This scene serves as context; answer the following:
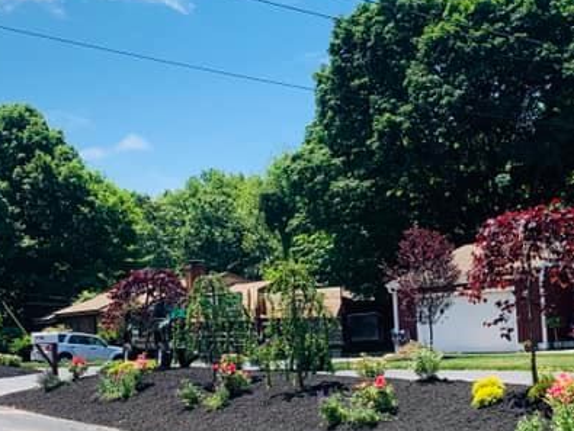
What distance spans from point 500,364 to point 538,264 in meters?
10.0

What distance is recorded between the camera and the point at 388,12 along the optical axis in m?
42.3

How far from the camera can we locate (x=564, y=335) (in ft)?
103

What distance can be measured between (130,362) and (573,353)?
454 inches

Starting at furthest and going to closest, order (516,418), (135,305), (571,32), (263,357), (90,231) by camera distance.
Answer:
(90,231) > (571,32) > (135,305) > (263,357) > (516,418)

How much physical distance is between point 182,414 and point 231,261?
63756 millimetres

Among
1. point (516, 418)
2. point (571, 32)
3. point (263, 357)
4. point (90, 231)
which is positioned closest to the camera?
point (516, 418)

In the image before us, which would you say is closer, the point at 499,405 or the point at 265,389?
the point at 499,405

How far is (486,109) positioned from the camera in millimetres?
39060

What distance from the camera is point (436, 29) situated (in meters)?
39.7

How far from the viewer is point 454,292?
31408mm

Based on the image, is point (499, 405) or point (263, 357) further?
point (263, 357)

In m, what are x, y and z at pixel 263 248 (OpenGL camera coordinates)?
(-1.89, -2.82, -78.90)

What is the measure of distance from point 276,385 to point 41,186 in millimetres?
42581

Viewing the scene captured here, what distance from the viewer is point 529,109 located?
1585 inches

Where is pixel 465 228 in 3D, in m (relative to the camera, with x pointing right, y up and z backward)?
(8.00, -0.58, -42.11)

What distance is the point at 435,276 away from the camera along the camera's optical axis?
31152mm

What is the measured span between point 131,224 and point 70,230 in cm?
577

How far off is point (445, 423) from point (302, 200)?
3157 cm

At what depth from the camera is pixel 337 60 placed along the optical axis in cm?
4272

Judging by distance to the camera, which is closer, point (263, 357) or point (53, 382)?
point (263, 357)

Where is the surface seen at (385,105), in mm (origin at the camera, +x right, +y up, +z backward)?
(4211, 4636, -40627)

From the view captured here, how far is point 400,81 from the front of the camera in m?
41.1
